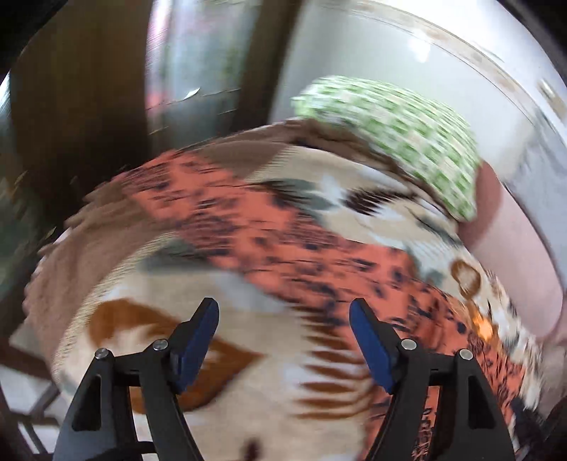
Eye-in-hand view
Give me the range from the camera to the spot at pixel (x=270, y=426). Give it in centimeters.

The spot at pixel (x=270, y=426) sits about 12.4 centimeters away.

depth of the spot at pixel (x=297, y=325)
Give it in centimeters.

About 19.0 centimeters.

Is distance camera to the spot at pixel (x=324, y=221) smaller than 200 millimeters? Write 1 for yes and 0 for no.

0

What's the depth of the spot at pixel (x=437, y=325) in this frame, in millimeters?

Looks like 208 millimeters.

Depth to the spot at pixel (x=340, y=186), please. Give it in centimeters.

36.2 centimeters, roughly.

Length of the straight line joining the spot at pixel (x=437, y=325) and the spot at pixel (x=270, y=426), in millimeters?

Around 223 millimeters, point to point.

